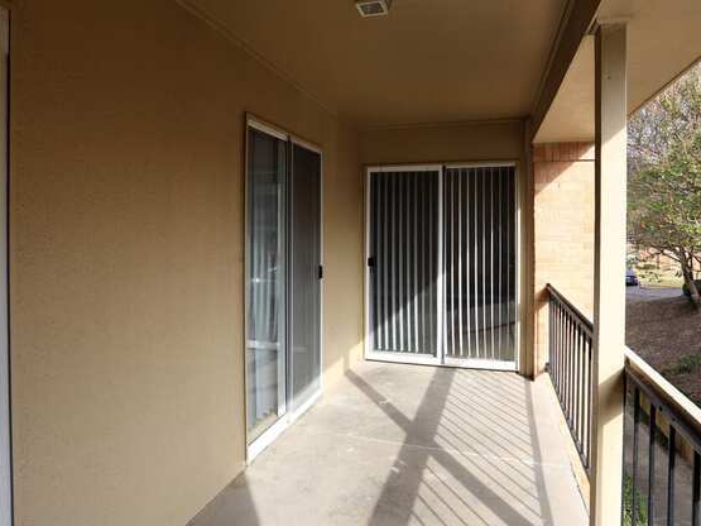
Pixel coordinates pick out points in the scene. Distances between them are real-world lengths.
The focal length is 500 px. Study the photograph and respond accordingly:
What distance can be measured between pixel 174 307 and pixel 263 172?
117cm

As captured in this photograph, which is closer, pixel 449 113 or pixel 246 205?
pixel 246 205

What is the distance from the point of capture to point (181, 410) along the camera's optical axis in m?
2.32

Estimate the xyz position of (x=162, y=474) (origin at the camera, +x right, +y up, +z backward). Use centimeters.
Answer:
(-82, -92, -218)

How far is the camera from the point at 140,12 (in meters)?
2.04

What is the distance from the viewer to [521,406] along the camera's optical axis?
3.79 m

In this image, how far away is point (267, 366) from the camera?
3.17m

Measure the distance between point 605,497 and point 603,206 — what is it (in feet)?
3.86

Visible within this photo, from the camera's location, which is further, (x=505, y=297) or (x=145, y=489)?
(x=505, y=297)

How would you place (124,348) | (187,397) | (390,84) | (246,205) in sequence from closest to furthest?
(124,348) < (187,397) < (246,205) < (390,84)

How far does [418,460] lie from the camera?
2905 mm

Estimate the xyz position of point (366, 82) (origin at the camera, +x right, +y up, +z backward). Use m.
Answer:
(0.12, 1.30, -3.56)

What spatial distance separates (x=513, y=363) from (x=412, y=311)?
43.5 inches

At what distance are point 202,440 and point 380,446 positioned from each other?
1147 millimetres

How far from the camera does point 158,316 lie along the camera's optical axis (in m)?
2.16

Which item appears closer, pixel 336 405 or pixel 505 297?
pixel 336 405

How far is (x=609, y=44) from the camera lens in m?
1.88

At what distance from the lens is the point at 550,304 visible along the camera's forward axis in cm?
434

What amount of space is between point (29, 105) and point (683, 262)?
8.25 m

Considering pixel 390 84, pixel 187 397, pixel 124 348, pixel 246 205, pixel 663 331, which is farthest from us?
pixel 663 331

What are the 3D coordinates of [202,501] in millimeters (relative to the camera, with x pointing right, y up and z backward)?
(-723, -1168, -2452)

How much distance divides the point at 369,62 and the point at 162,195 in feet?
5.44

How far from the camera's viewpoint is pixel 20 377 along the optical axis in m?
1.52
